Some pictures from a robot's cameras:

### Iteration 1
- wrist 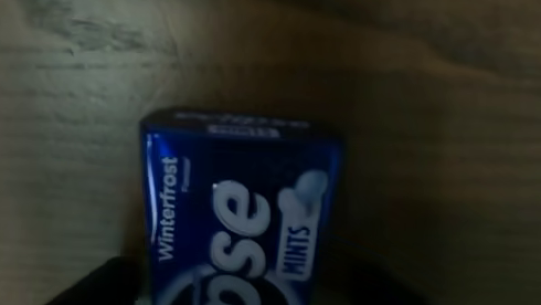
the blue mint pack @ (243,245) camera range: 7cm.
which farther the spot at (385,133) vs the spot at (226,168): The spot at (385,133).

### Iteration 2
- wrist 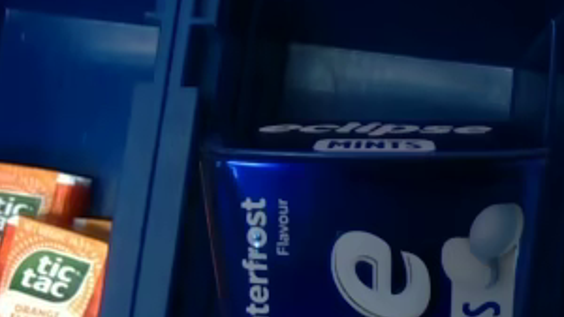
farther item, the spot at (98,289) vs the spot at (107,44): The spot at (107,44).
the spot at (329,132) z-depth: 7cm.
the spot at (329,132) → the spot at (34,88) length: 18cm.
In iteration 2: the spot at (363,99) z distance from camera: 21cm.
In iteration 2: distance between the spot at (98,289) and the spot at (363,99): 10cm.

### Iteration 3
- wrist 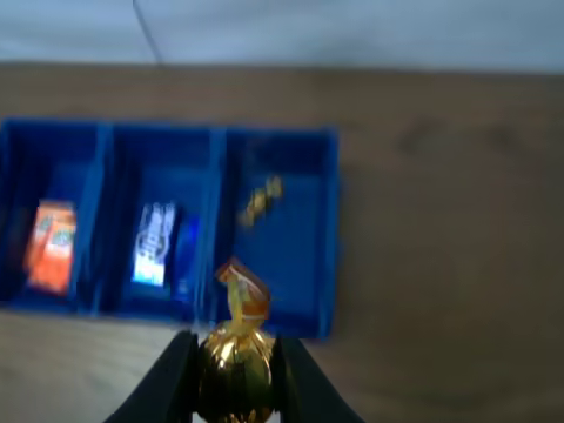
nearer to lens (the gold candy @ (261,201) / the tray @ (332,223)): The tray.

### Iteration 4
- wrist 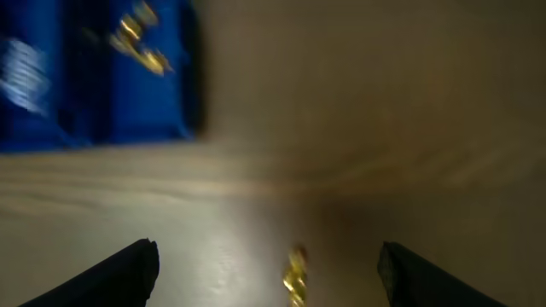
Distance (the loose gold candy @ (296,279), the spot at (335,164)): 12cm.
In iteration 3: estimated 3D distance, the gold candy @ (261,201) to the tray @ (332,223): 10cm.
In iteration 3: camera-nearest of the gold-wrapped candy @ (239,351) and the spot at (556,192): The gold-wrapped candy @ (239,351).

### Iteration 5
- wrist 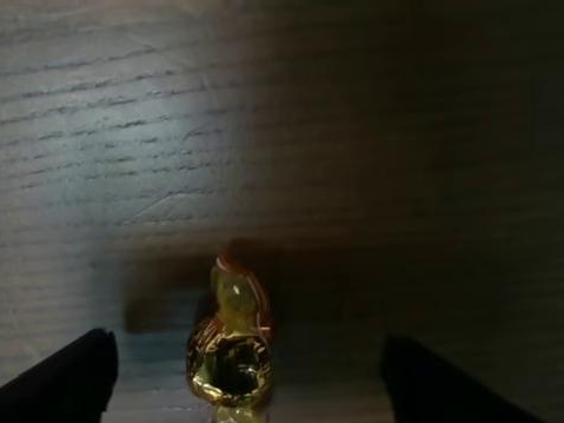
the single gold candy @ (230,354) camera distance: 9cm.
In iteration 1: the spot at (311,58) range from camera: 8cm.

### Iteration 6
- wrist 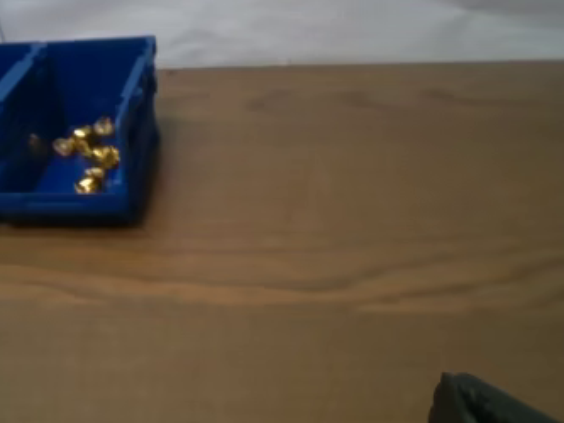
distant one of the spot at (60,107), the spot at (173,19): The spot at (173,19).
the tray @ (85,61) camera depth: 44cm.
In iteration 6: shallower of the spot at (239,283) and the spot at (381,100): The spot at (239,283).
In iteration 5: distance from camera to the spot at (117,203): 9cm.
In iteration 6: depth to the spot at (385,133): 48cm.
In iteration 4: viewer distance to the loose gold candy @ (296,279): 28cm.
